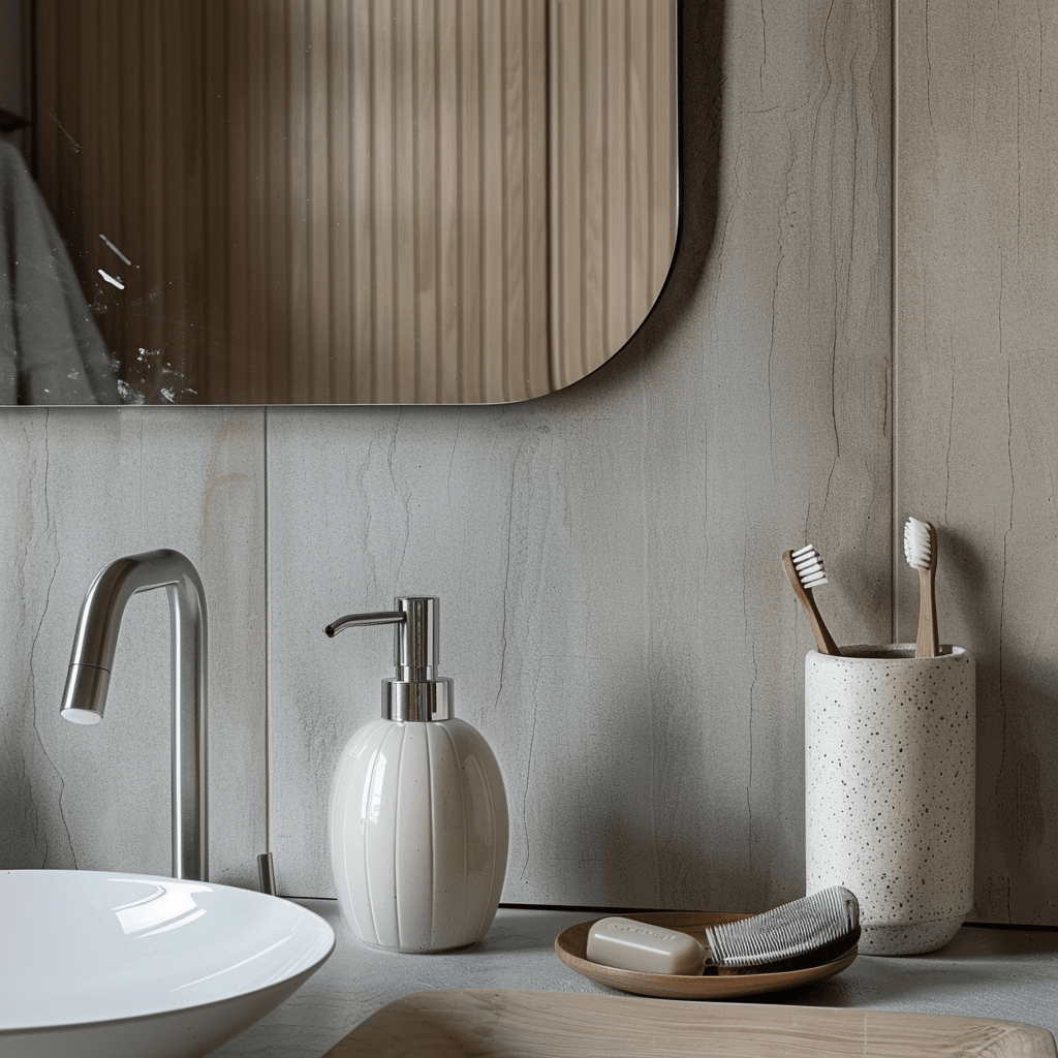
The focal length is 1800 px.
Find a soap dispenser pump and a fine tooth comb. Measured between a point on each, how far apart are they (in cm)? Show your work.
Soap dispenser pump: at (415, 805), depth ~ 88.3 cm
Fine tooth comb: at (787, 934), depth ~ 83.5 cm
Difference across the image ~ 18.3 cm
Depth difference = 88.3 - 83.5 = 4.8 cm
Straight-line distance = sqrt(difference across the image**2 + depth difference**2) = sqrt(18.3**2 + 4.8**2) = 18.9 cm
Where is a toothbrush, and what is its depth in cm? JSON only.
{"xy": [926, 582], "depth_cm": 90.2}
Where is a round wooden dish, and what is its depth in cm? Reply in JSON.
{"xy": [679, 983], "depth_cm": 81.7}
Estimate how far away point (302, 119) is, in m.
0.975
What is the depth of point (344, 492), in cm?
98.8
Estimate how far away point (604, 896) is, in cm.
96.8
